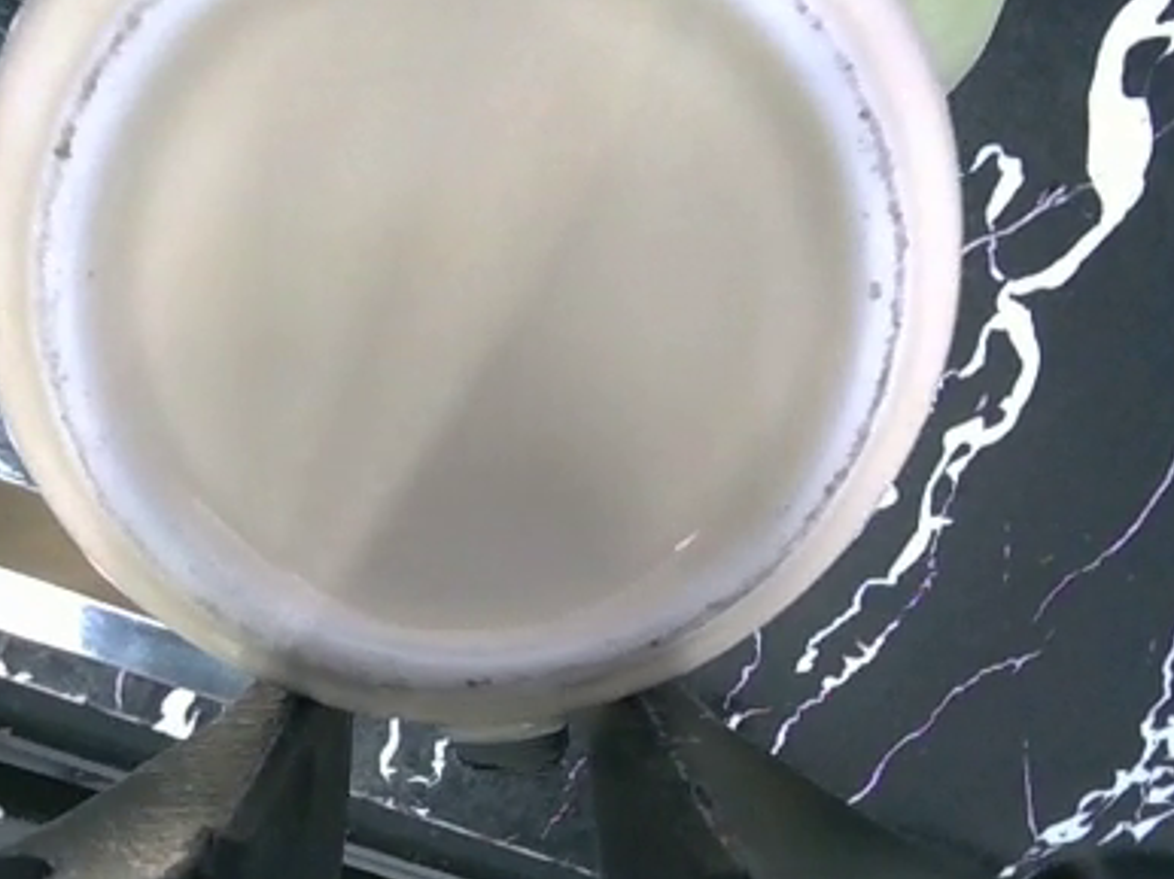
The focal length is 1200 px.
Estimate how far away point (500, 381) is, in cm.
9.8
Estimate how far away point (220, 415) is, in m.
0.097
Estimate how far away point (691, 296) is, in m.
0.096
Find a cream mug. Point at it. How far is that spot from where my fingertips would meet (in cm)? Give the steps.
Where the fingertips would meet: at (466, 649), depth ≈ 14.9 cm
Cream mug: at (454, 238), depth ≈ 9.3 cm
Forward = object depth - fingertip depth = 9.3 - 14.9 = -5.6 cm
Right of the fingertips ≈ 0.0 cm
Down from the fingertips ≈ -3.9 cm
Distance = √(forward² + right² + down²) = √((-5.6)² + 0.0² + (-3.9)²) = 6.8 cm
